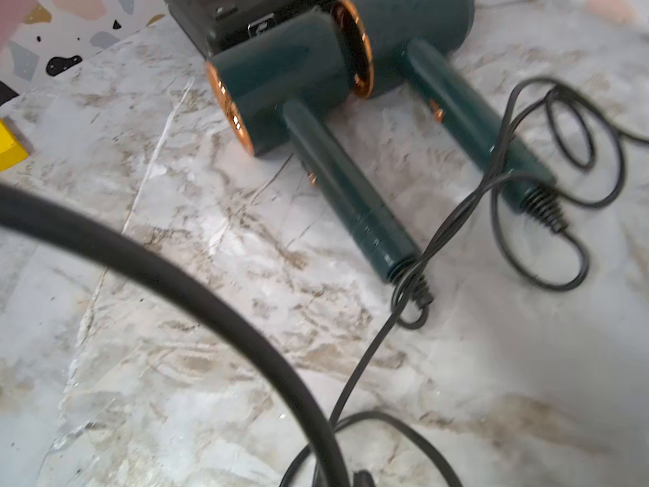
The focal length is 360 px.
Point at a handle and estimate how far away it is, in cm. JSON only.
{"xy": [382, 238], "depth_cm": 23.8}
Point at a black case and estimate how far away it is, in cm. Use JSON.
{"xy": [227, 1], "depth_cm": 34.6}
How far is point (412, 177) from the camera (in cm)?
29.8
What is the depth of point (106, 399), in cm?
24.9
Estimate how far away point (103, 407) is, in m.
0.247
